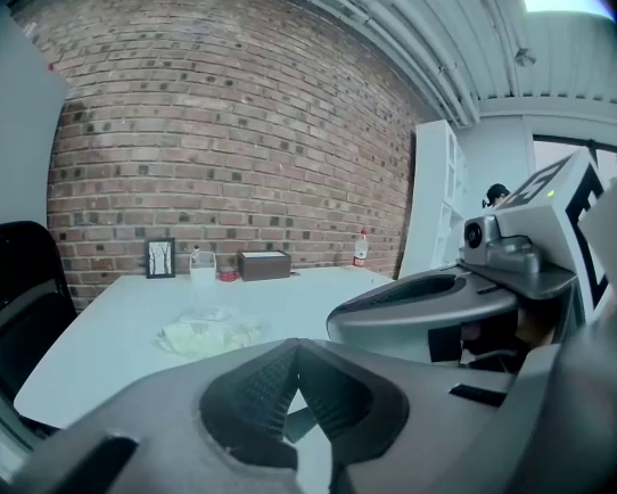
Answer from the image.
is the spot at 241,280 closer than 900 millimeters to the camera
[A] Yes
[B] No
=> A
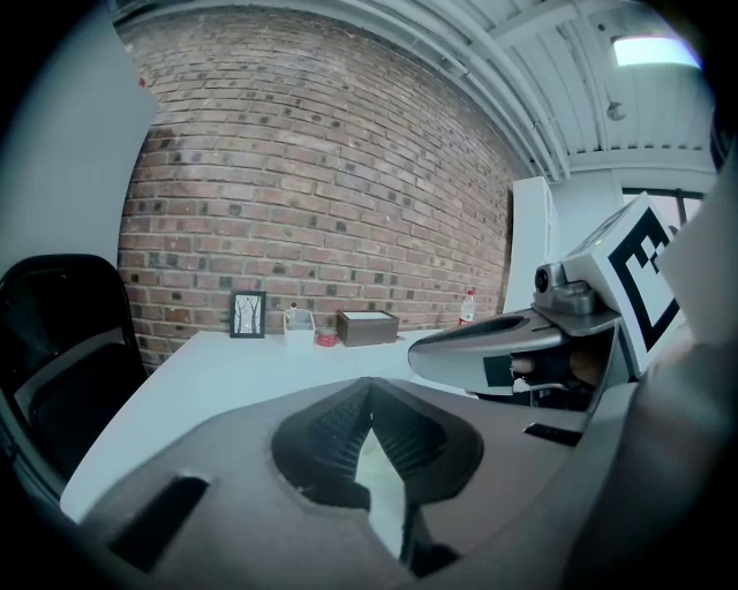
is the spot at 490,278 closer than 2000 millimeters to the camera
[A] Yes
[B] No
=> A
